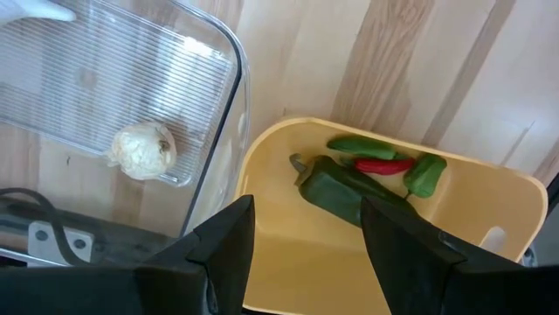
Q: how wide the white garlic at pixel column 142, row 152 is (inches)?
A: The white garlic at pixel column 142, row 152: about 1.8in.
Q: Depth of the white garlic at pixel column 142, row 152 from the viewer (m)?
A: I'd say 0.197m.
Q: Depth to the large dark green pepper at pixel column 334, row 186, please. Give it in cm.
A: The depth is 22.1cm.
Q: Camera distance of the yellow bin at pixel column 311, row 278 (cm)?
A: Looks like 24.1cm.
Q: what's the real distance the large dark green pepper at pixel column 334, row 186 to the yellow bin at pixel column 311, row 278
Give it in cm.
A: Approximately 8.4cm.
